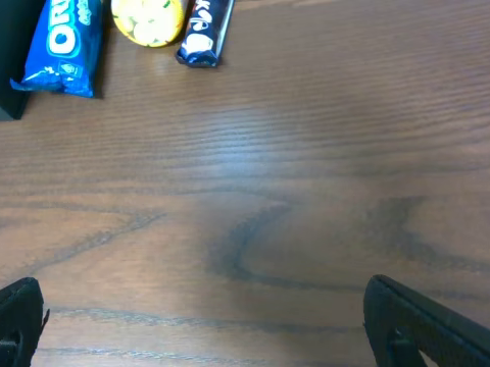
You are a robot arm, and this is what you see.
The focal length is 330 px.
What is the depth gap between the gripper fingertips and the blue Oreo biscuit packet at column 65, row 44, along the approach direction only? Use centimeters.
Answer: ~20.0 centimeters
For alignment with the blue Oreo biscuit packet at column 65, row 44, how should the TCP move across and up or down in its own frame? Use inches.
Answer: left: 4.0 inches; up: 2.5 inches
